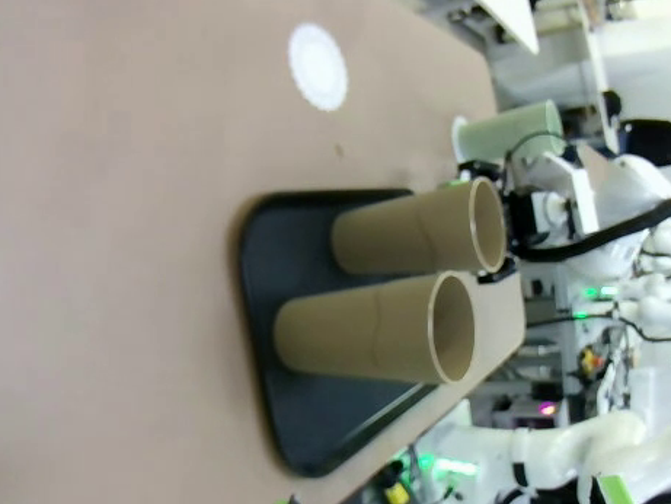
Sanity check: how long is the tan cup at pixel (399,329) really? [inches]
6.6 in
